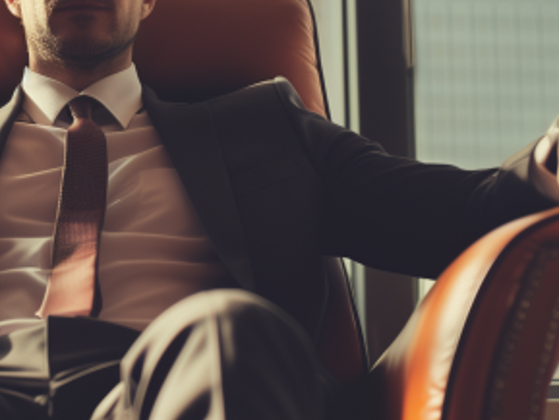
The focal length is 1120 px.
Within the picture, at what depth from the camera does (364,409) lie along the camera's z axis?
1.37m

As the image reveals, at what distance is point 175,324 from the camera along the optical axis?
0.99 meters

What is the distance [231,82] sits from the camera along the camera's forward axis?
1841 mm

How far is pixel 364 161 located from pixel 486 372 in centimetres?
51

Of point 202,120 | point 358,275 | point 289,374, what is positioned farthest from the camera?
point 358,275

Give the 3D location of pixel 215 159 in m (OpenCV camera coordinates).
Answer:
(-0.09, -0.07, 1.60)

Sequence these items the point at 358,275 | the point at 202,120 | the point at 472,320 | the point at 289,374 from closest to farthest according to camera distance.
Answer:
the point at 289,374 → the point at 472,320 → the point at 202,120 → the point at 358,275

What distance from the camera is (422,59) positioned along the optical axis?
94.1 inches

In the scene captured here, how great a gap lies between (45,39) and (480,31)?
1.05 meters

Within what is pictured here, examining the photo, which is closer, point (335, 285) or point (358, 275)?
point (335, 285)

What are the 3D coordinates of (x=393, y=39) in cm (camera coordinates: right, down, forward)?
(23, -34, 231)

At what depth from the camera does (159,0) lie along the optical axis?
1876 mm

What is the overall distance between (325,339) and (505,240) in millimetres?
507

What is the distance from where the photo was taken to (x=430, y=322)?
1230 millimetres

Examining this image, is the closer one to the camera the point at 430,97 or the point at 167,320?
the point at 167,320

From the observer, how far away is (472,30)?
7.90 ft

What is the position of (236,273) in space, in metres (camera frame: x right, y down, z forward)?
(-0.06, 0.08, 1.49)

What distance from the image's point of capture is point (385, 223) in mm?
1531

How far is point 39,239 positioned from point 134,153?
216 millimetres

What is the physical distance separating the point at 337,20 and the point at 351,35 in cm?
6

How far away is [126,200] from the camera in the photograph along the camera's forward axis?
5.12 feet

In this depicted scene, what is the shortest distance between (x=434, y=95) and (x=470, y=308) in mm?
1290

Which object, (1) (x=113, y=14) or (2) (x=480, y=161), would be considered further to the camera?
(2) (x=480, y=161)
